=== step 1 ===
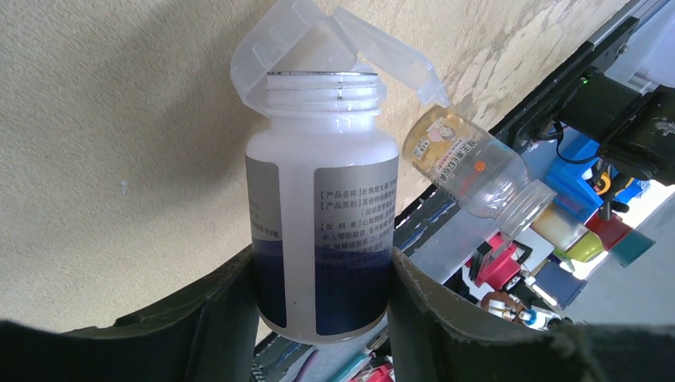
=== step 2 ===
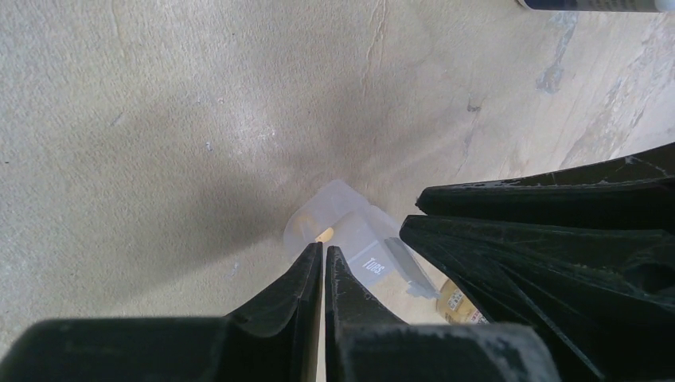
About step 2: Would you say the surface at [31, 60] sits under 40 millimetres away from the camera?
no
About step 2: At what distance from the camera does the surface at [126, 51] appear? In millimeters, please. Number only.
100
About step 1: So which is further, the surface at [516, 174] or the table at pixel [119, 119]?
surface at [516, 174]
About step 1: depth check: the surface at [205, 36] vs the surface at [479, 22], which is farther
surface at [479, 22]
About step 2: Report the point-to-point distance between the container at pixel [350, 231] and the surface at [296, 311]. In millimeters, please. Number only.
84
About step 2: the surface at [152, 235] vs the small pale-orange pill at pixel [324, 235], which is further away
small pale-orange pill at pixel [324, 235]
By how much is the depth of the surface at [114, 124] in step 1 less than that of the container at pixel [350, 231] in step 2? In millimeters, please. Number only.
50
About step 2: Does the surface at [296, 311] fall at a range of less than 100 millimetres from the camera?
yes
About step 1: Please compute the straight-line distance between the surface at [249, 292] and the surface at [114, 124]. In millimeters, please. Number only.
70
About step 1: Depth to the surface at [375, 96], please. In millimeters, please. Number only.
103
